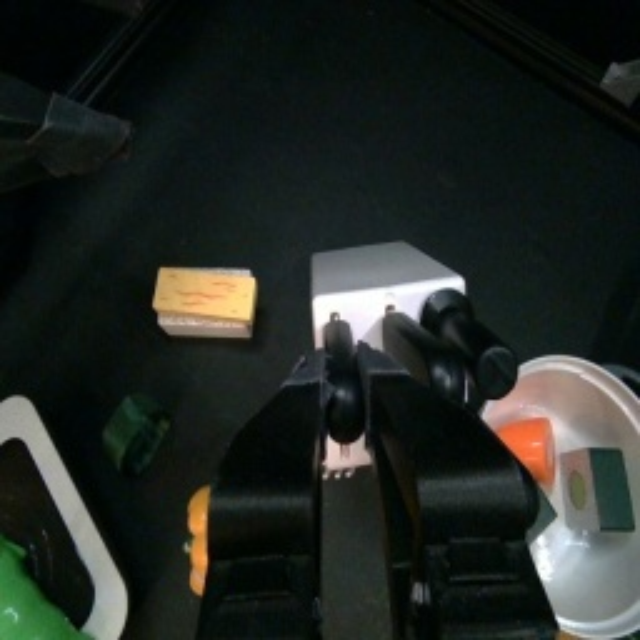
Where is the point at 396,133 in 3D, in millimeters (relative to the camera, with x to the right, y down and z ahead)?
(67, -123, 343)

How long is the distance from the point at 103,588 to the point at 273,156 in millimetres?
275

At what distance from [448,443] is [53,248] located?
37.7 centimetres

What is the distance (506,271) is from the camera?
0.300 m

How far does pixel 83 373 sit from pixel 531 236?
14.29 inches

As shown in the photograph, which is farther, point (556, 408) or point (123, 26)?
point (123, 26)

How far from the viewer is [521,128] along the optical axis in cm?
33.2

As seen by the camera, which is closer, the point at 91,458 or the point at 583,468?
the point at 583,468

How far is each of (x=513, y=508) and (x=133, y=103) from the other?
0.414 metres

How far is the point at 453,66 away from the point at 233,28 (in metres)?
0.217

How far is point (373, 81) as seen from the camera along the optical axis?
0.361 meters

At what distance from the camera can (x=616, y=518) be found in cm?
22.4

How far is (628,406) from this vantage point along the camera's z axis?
229 millimetres

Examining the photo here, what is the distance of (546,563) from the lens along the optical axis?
24.4 centimetres

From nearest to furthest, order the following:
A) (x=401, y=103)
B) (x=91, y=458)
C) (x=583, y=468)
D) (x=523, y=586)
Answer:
(x=523, y=586), (x=583, y=468), (x=91, y=458), (x=401, y=103)

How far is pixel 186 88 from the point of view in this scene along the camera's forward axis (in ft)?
1.234

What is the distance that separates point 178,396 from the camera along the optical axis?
0.299 metres

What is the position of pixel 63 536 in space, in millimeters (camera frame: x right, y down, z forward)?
(-169, 107, 257)

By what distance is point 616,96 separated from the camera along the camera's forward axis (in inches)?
12.69

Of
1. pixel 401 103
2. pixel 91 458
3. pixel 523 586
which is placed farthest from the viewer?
pixel 401 103

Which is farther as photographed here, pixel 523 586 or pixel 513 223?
pixel 513 223

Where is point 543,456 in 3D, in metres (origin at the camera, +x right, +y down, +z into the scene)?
(0.140, 0.063, 0.243)

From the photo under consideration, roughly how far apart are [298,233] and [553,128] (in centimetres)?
22.6
